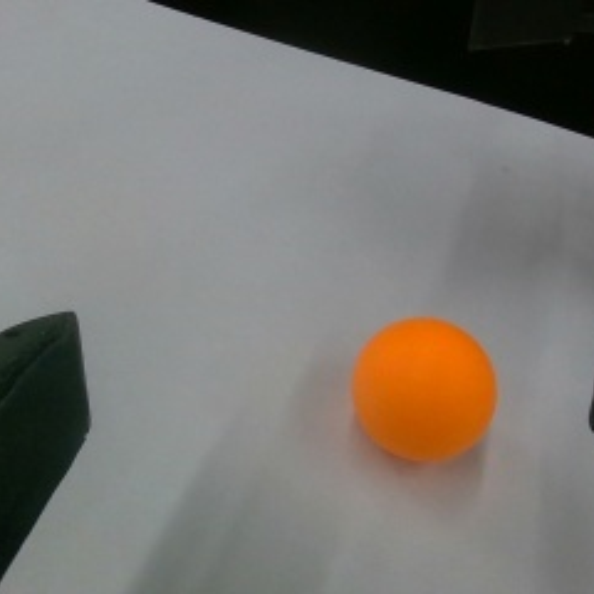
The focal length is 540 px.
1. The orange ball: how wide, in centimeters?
Something like 3.8cm.
